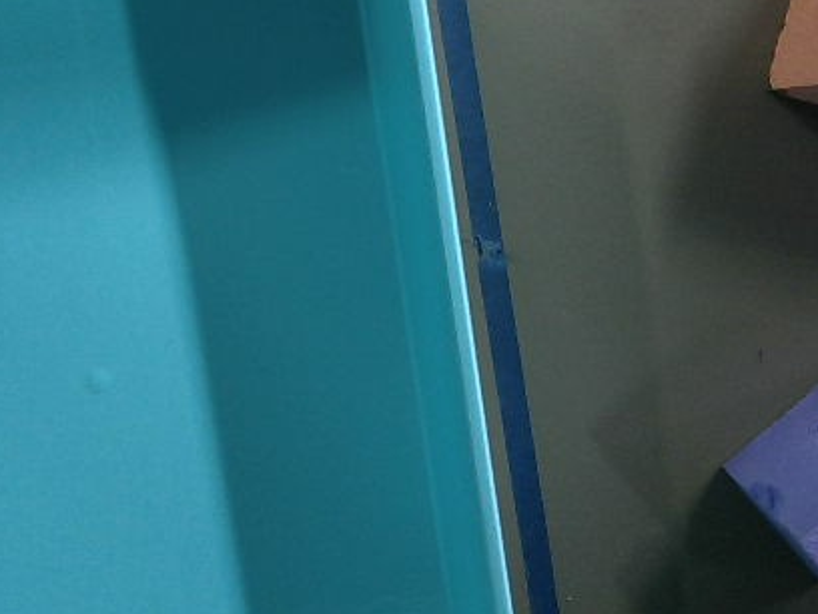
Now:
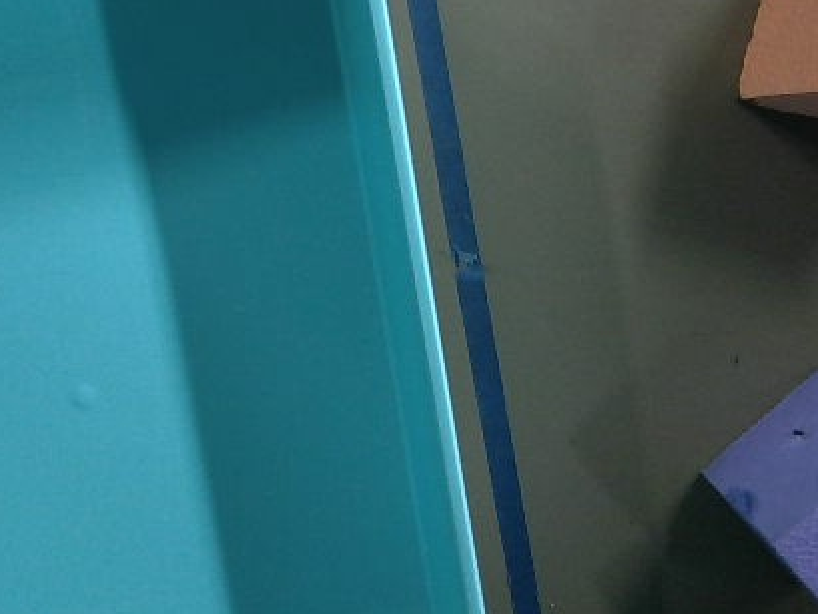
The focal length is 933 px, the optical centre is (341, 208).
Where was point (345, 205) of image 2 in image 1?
[368, 191]
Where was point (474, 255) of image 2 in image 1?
[496, 244]
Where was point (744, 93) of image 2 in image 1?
[775, 83]
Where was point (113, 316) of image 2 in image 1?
[130, 300]
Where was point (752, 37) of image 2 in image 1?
[785, 26]
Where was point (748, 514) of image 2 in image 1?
[772, 511]
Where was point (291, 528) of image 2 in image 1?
[307, 517]
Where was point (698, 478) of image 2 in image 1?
[720, 473]
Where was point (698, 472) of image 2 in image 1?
[720, 467]
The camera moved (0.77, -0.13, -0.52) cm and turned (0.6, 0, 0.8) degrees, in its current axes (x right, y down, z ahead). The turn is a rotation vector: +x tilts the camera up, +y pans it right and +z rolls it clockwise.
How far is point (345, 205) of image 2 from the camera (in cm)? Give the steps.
In image 1: (368, 191)
Lens distortion: small
With the camera's turn undone = (368, 191) rotated by (-0.6, 0, -0.8) degrees = (368, 200)
Parallax in x = 368 − 345 = 23 px
Pixels from centre = 368 − 341 = 27 px
Depth = (focal length × move right − pixels from centre × move ahead) / parallax = (933 × 0.77 − 27 × (-0.52)) / 23 = (718.41 − (-14.04)) / 23 = 732.45 / 23 = 31.8 cm
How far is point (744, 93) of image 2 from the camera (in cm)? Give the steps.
In image 1: (775, 83)
Lens distortion: small
With the camera's turn undone = (775, 83) rotated by (-0.6, 0, -0.8) degrees = (773, 87)
Parallax in x = 773 − 744 = 29 px
Pixels from centre = 773 − 341 = 432 px
Depth = (focal length × move right − pixels from centre × move ahead) / parallax = (933 × 0.77 − 432 × (-0.52)) / 29 = (718.41 − (-224.64)) / 29 = 943.05 / 29 = 32.5 cm
